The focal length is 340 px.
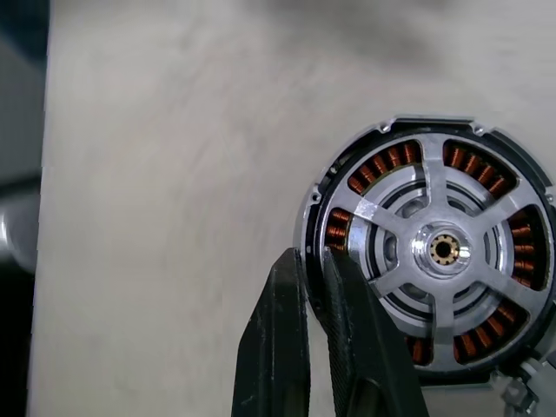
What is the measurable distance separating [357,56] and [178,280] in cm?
12.5

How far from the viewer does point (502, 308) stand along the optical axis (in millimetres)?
97

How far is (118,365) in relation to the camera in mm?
133

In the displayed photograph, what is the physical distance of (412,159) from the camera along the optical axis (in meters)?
0.103

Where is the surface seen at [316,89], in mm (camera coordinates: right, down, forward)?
(17, -52, 153)

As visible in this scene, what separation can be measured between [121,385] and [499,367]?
0.425ft

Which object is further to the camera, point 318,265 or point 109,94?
point 109,94

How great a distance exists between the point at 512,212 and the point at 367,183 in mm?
41

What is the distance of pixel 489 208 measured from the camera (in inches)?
3.83

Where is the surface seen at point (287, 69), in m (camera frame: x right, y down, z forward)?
(0.005, -0.062, 0.157)

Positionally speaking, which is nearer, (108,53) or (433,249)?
(433,249)

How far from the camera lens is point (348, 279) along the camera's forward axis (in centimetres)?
8.0

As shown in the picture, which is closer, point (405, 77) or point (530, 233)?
point (530, 233)

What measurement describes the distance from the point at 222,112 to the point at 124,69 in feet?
0.204

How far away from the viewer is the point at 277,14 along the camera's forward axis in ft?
0.546

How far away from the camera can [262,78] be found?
0.157 meters

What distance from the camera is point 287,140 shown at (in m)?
0.148

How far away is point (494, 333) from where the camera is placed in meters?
0.095

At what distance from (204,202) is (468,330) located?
0.104 meters

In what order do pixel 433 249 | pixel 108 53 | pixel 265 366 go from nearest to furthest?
pixel 265 366 < pixel 433 249 < pixel 108 53

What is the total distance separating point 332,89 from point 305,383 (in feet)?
0.411

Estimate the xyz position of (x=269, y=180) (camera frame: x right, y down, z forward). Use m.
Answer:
(-0.003, -0.011, 0.144)

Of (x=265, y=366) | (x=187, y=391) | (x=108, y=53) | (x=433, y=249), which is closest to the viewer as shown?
(x=265, y=366)
